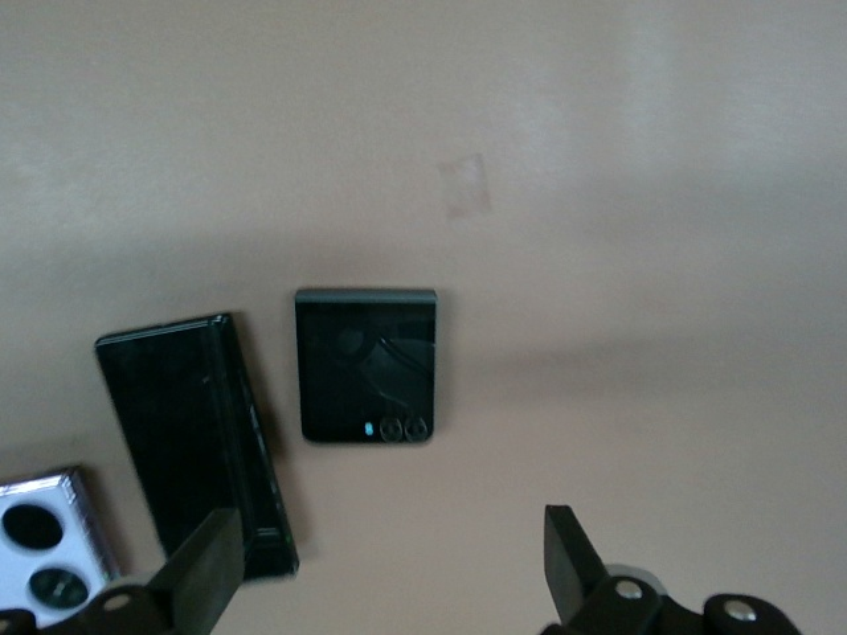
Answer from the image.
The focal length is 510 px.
Prompt: Which side of the image has the lavender-white phone located at (x=46, y=543) in it, left or right? Return JSON.
Response: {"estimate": "left"}

Prompt: Would it be wrong to say the lavender-white phone located at (x=46, y=543) is in the left half of the picture? Return JSON.
Response: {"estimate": "no"}

Prompt: If you flipped this picture across its horizontal axis, on which side of the long black phone located at (x=192, y=443) would the squarish black phone located at (x=367, y=367) be: left or right? Return JSON.
Response: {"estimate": "right"}

Prompt: Which way in the image would the long black phone located at (x=192, y=443) need to slide to cover the squarish black phone located at (x=367, y=367), left or right? Return JSON.
Response: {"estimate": "right"}

Prompt: Calling sorted(objects, key=lambda o: o.y) on pixel coordinates with y pointing down, which is first, the lavender-white phone located at (x=46, y=543) or the long black phone located at (x=192, y=443)? Return JSON.
Response: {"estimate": "the long black phone"}

